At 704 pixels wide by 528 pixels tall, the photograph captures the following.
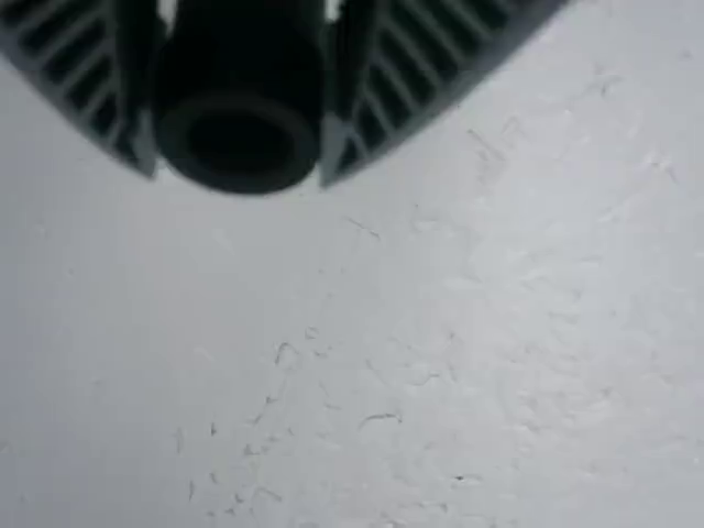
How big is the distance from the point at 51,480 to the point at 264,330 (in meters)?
0.164

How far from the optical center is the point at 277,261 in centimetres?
28.7

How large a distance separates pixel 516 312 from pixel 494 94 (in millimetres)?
118

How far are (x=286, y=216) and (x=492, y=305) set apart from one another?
0.412 feet

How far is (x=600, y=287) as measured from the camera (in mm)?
258

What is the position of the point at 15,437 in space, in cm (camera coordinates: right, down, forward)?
(-21.5, 10.7, 30.6)

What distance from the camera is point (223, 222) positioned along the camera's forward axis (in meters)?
0.291

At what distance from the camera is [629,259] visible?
0.842 ft

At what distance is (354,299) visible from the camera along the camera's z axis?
0.918 feet

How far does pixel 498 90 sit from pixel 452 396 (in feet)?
0.546

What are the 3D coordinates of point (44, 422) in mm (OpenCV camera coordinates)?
(-195, 97, 304)

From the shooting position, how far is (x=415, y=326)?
0.273 meters

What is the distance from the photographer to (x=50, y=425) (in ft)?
0.995

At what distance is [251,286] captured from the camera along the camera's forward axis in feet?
0.947
